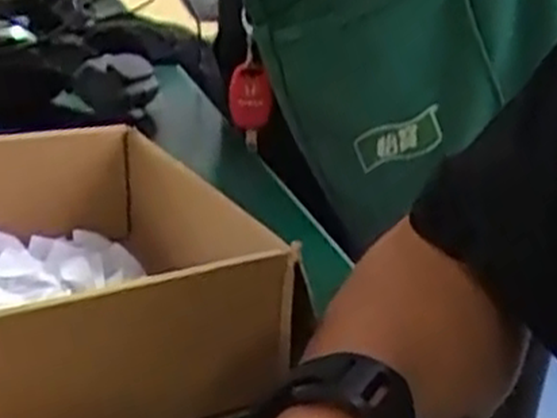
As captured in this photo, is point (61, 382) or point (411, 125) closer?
point (61, 382)

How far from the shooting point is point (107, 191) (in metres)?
0.550

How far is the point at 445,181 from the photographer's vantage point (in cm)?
38.5

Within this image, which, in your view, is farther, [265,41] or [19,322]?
[265,41]

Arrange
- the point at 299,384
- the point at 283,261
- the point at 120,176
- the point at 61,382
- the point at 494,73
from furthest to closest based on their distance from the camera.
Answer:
1. the point at 494,73
2. the point at 120,176
3. the point at 283,261
4. the point at 61,382
5. the point at 299,384

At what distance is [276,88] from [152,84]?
7.05 inches

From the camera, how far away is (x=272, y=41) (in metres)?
0.663

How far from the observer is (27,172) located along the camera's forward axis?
19.86 inches

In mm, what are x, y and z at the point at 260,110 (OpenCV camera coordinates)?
(-15, -83, 732)

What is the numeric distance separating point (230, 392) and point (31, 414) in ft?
0.273

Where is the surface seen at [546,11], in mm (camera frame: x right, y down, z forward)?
(187, -138, 613)

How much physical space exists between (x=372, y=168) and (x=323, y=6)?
123mm

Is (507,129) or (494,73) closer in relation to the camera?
(507,129)

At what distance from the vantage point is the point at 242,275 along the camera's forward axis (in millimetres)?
344

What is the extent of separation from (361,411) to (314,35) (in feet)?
1.333

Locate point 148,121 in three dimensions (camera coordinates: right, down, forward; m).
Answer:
(-0.118, -0.079, 0.783)

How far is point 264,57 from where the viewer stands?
0.679 meters

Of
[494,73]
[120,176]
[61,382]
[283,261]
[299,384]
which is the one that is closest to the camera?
[299,384]

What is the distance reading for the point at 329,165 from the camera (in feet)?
2.097

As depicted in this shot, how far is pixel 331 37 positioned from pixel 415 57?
0.063 metres

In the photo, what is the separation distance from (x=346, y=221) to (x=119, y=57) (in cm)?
27.8

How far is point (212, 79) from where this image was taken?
3.313 ft

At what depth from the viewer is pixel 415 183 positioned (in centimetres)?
62.3
